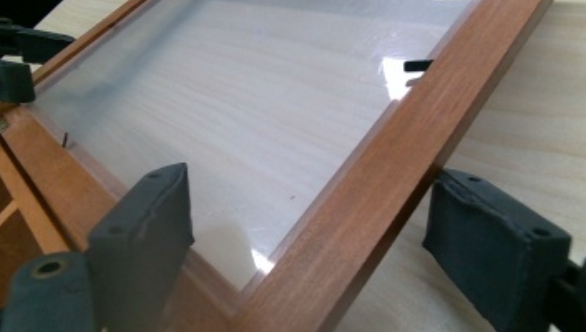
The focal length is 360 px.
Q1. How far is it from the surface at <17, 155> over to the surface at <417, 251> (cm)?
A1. ~17.8 cm

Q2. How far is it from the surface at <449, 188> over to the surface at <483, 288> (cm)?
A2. ~2.2 cm

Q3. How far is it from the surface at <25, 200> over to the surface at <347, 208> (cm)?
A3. ~11.3 cm

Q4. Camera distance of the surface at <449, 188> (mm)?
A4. ~84 mm

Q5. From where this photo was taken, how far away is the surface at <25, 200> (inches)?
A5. ~4.8 in

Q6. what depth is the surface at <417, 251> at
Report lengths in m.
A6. ~0.124 m

